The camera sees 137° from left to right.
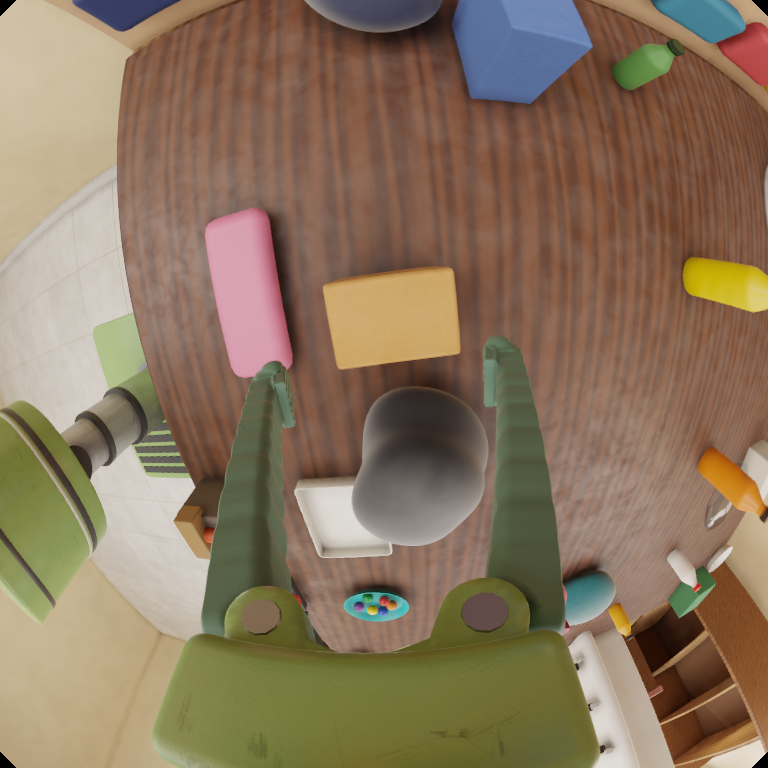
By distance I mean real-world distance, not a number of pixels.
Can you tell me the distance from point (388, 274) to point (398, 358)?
3.35 inches

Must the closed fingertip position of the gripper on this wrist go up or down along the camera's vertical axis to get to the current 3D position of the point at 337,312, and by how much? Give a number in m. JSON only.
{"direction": "up", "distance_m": 0.062}

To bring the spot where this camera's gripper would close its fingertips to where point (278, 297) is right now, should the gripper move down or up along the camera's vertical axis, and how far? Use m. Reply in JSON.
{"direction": "up", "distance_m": 0.099}

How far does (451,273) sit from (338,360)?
14.3 centimetres

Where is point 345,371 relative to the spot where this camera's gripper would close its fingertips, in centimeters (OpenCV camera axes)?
(-5.4, -0.9, 20.2)

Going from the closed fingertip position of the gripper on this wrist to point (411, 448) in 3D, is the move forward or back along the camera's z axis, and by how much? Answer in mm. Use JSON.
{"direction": "forward", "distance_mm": 105}

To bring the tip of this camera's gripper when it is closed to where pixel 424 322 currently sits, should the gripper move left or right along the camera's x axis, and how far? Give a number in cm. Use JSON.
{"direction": "right", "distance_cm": 3.8}

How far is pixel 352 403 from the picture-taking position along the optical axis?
45.3 centimetres

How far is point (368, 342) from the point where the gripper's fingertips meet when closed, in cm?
9.3

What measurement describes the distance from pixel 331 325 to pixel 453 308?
122 millimetres

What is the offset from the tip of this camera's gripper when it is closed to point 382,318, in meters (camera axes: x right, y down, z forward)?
(-0.003, -0.056, 0.076)

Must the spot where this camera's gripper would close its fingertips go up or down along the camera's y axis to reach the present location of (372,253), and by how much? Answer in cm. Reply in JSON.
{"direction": "up", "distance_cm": 15.5}

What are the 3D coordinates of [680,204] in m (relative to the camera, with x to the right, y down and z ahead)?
(0.511, -0.310, 0.319)

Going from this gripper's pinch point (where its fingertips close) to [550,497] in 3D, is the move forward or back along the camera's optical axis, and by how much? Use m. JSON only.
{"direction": "back", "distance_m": 0.154}

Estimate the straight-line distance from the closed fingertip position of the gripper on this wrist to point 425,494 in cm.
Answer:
18.5

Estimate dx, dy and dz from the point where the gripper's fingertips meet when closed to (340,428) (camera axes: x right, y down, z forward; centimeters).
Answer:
(-6.6, 7.4, 23.4)

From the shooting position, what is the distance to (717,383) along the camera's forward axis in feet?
1.441

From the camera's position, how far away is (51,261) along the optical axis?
1071 millimetres

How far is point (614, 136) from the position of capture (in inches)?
11.51

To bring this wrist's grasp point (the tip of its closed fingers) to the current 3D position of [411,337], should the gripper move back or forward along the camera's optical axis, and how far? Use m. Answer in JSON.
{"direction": "forward", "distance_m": 0.083}
